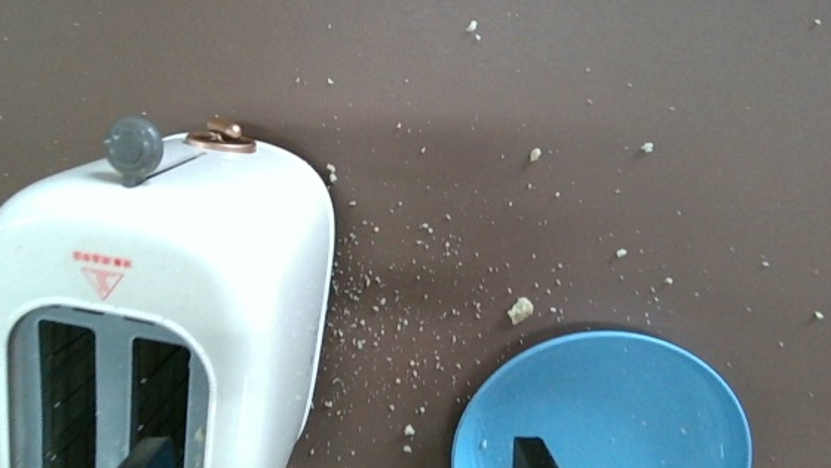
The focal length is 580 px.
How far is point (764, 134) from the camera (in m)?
0.34
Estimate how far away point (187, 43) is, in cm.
35.6
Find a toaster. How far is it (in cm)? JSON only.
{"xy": [155, 278], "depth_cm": 22.4}
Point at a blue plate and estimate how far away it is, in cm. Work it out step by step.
Position in the image: (646, 430)
Endpoints: (453, 454), (750, 438)
Size in pixels = √((750 - 453)² + (454 - 438)²) = 297 px
Actual size ≈ 19.4 cm
Depth = focal length · actual size / size in pixels = 580 · 19.4 / 297 = 37.9 cm
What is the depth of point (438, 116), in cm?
35.7
